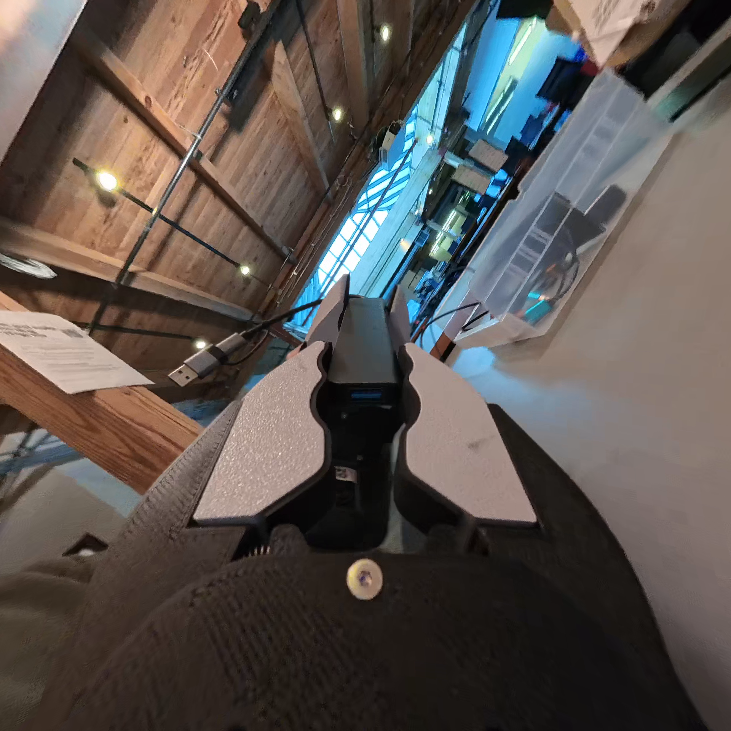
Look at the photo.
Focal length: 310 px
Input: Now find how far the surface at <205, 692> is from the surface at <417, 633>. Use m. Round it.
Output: 0.03 m.
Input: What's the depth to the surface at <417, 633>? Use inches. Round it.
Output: 2 in.
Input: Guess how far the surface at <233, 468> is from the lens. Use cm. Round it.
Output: 7 cm.
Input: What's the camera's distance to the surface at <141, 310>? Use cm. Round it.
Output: 347 cm.
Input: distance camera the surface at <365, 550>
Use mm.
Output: 247 mm.
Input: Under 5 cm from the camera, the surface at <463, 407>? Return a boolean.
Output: False
